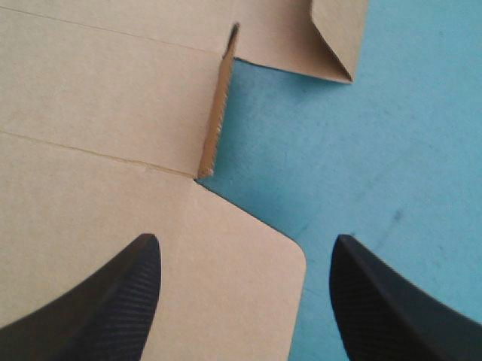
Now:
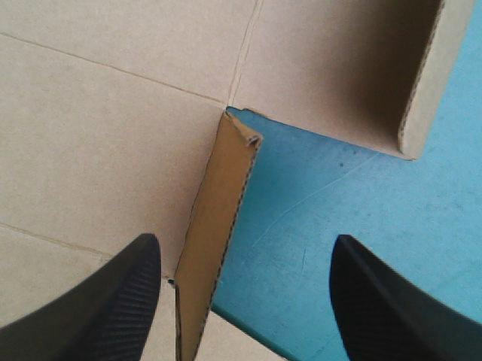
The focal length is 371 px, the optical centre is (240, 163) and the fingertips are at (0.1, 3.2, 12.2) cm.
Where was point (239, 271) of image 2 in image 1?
[243, 173]
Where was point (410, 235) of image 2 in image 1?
[357, 135]
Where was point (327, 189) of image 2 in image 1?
[297, 108]
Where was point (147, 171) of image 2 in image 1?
[174, 104]
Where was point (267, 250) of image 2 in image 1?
[261, 156]
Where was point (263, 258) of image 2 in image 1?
[258, 162]
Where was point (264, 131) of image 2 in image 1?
[250, 72]
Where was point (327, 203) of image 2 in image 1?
[298, 118]
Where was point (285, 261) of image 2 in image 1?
[273, 162]
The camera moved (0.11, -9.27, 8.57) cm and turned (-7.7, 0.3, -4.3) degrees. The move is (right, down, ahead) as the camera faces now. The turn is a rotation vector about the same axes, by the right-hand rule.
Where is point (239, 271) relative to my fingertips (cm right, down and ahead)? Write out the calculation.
Match in image 1: (243, 173)
Lens distortion: small
Corrected for the turn = (243, 173) rotated by (7.7, -0.3, 4.3) degrees = (242, 123)
Disparity in y = 123 − 271 = -148 px
Pixels from centre = 123 − 163 = -40 px
Depth = (focal length × move down − pixels from centre × move ahead) ÷ disparity = (371 × (-9.27) − (-40) × 8.57) ÷ (-148) = (-3439.17 − (-342.8)) ÷ (-148) = -3096.37 ÷ (-148) = 20.9 cm
Right of the camera = (x − centre x) × depth ÷ focal length = (239 − 240) × 20.9 ÷ 371 = -0.1 cm
Down from the camera = (y − centre y) × depth ÷ focal length = (271 − 163) × 20.9 ÷ 371 = 6.1 cm
Offset = (right, down, depth) − fingertips = (-0.1, 6.1, 20.9) − (0.1, 3.2, 12.2) = (-0.2, 2.9, 8.7) cm
Between the fingers? no
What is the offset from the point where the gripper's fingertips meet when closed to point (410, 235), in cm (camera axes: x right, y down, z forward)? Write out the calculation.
Match in image 1: (357, 135)
Lens distortion: small
Corrected for the turn = (357, 135) rotated by (7.7, -0.3, 4.3) degrees = (361, 93)
Disparity in y = 93 − 235 = -142 px
Pixels from centre = 93 − 163 = -70 px
Depth = (focal length × move down − pixels from centre × move ahead) ÷ disparity = (371 × (-9.27) − (-70) × 8.57) ÷ (-142) = (-3439.17 − (-599.9)) ÷ (-142) = -2839.27 ÷ (-142) = 20.0 cm
Right of the camera = (x − centre x) × depth ÷ focal length = (410 − 240) × 20.0 ÷ 371 = 9.2 cm
Down from the camera = (y − centre y) × depth ÷ focal length = (235 − 163) × 20.0 ÷ 371 = 3.9 cm
Offset = (right, down, depth) − fingertips = (9.2, 3.9, 20.0) − (0.1, 3.2, 12.2) = (9.1, 0.7, 7.8) cm
Between the fingers? no
